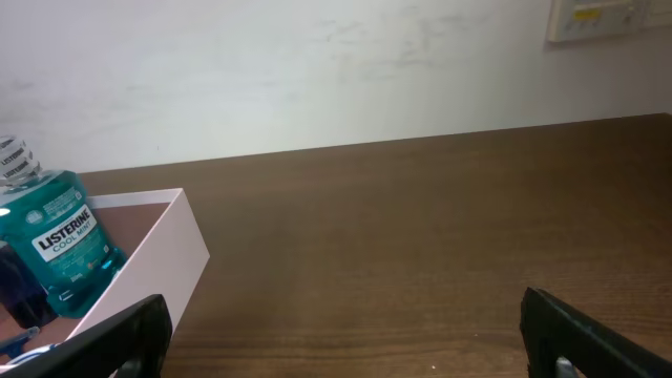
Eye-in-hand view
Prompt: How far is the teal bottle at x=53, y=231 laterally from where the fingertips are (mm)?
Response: left by 247 millimeters

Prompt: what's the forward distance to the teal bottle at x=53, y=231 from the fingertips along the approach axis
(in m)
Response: about 0.180 meters

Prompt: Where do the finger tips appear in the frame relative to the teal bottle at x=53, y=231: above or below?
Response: below

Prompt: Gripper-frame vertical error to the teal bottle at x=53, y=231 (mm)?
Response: down by 87 millimeters

